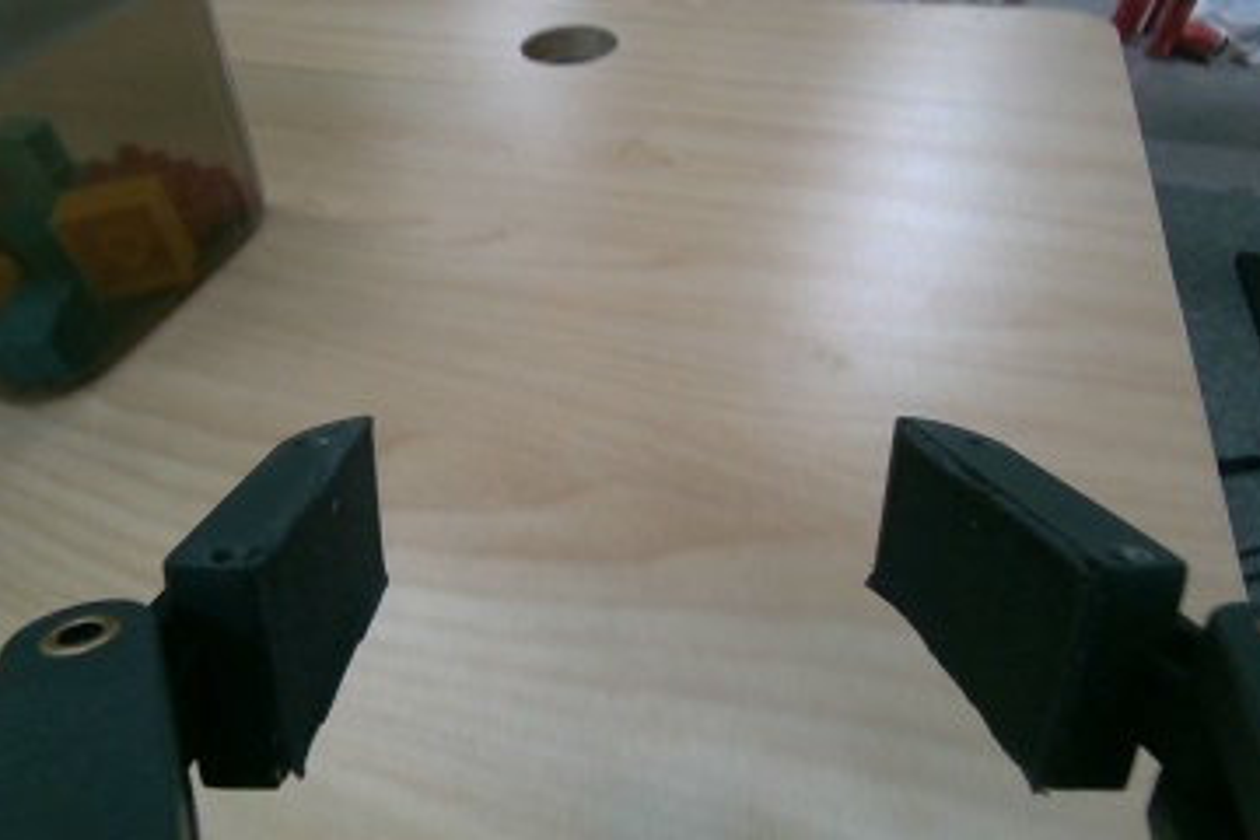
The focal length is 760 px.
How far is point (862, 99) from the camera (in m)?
0.326
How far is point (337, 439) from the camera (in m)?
0.093
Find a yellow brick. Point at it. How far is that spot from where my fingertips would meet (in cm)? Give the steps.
Where the fingertips would meet: at (628, 464), depth ≈ 11.2 cm
Yellow brick: at (120, 225), depth ≈ 22.9 cm
Ahead = object depth - fingertip depth = 22.9 - 11.2 = 11.7 cm
Right of the fingertips ≈ -14.4 cm
Down from the fingertips ≈ -6.5 cm
Straight-line distance = √(ahead² + right² + down²) = √(11.7² + (-14.4)² + (-6.5)²) = 19.7 cm
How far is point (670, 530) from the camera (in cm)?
18.8
